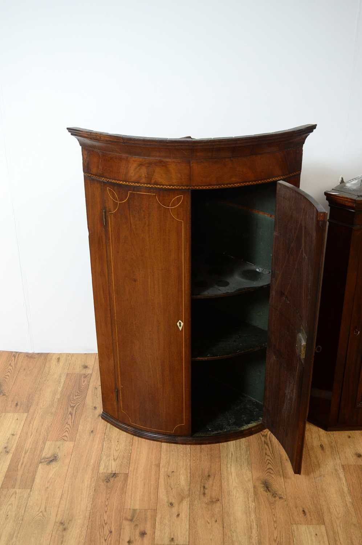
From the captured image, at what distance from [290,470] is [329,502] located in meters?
0.26

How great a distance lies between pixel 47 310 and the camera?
12.6ft

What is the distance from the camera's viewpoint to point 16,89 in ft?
10.7

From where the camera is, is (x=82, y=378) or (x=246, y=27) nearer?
(x=246, y=27)

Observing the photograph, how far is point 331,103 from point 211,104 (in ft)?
2.19

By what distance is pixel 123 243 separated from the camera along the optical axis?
2.78 m

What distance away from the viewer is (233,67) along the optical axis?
318 cm

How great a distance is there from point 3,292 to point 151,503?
1.72 m

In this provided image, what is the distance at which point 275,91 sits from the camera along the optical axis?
3219 mm

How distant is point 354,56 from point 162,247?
1511mm

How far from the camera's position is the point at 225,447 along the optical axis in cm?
315

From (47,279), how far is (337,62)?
84.6 inches

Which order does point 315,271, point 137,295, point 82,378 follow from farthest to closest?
point 82,378
point 137,295
point 315,271

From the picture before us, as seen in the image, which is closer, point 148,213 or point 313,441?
point 148,213

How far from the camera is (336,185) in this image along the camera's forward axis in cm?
338

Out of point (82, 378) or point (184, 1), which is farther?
point (82, 378)

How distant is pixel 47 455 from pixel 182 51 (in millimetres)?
2270

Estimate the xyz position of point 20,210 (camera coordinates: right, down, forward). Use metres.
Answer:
(-0.97, -0.37, 3.55)

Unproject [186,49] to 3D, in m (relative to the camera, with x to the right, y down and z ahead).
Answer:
(0.03, -1.20, 3.15)

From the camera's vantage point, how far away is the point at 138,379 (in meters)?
3.08

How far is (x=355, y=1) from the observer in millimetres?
3033

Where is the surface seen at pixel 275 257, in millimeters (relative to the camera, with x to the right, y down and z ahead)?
(456, -74, 2822)

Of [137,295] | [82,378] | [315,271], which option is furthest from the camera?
[82,378]
